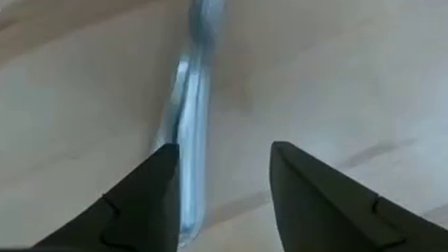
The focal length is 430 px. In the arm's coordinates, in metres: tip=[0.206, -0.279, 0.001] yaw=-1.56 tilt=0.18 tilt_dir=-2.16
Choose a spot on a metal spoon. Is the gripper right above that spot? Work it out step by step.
Metal spoon: at (201, 41)
Going straight down, the gripper lands at: (218, 125)
Error right in the picture ≈ -0.006 m
Error up in the picture ≈ 0.027 m
Picture right, in the arm's axes = (cos(yaw), sin(yaw)) = (cos(-1.56), sin(-1.56)) = (0.011, -1.000)
Picture up, in the arm's axes = (-sin(yaw), cos(yaw)) = (1.000, 0.011)
Move = error right × picture right + error up × picture up = -0.006 × (0.011, -1.000) + 0.027 × (1.000, 0.011) = (0.027, 0.006) m
Goal = tip + move = (0.206, -0.279) + (0.027, 0.006) = (0.233, -0.273) m
Length of the move = √(0.027² + 0.006²) = 0.028 m
Lined up (within 0.02 m)? 0.028 ≥ 0.02, so no
